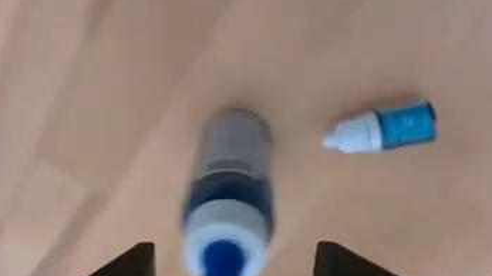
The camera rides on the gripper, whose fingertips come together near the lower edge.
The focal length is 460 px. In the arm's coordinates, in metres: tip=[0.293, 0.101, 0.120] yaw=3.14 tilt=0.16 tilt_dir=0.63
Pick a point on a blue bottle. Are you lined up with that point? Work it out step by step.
Blue bottle: at (228, 204)
Going straight down, the gripper lands at: (245, 173)
Error right in the picture: about -0.005 m
Error up in the picture: about -0.004 m
Picture right, in the arm's axes = (cos(yaw), sin(yaw)) = (cos(3.14), sin(3.14)) = (-1.000, 0.002)
Picture up, in the arm's axes = (-sin(yaw), cos(yaw)) = (-0.002, -1.000)
Move = error right * picture right + error up * picture up = -0.005 * (-1.000, 0.002) + (-0.004) * (-0.002, -1.000) = (0.005, 0.004) m
Goal = tip + move = (0.293, 0.101) + (0.005, 0.004) = (0.298, 0.105) m
Length of the move = sqrt(0.005^2 + 0.004^2) = 0.006 m
Lined up (within 0.02 m)? 0.006 < 0.02, so yes
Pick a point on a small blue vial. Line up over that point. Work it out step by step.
Small blue vial: at (386, 128)
Going straight down, the gripper lands at: (245, 173)
Error right in the picture: about 0.061 m
Error up in the picture: about -0.001 m
Picture right, in the arm's axes = (cos(yaw), sin(yaw)) = (cos(3.14), sin(3.14)) = (-1.000, 0.002)
Picture up, in the arm's axes = (-sin(yaw), cos(yaw)) = (-0.002, -1.000)
Move = error right * picture right + error up * picture up = 0.061 * (-1.000, 0.002) + (-0.001) * (-0.002, -1.000) = (-0.061, 0.001) m
Goal = tip + move = (0.293, 0.101) + (-0.061, 0.001) = (0.232, 0.102) m
Length of the move = sqrt((-0.061)^2 + 0.001^2) = 0.061 m
Lined up before the move (within 0.02 m)? 0.061 >= 0.02, so no
